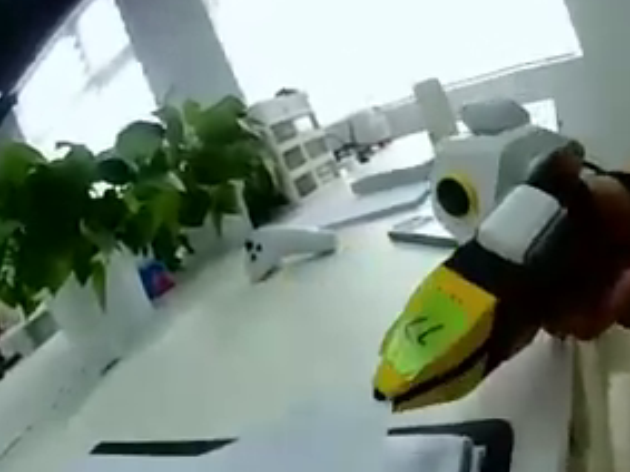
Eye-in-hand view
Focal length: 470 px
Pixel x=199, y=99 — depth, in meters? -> Around 2.745 m.
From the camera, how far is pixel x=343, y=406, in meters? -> Estimated at 0.249 m.
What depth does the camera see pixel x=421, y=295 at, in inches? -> 6.3 in or so.
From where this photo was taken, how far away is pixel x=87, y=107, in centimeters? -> Roughly 322.0 cm from the viewpoint.
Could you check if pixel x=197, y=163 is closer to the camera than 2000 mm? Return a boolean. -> true
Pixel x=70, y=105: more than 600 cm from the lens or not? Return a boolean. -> false
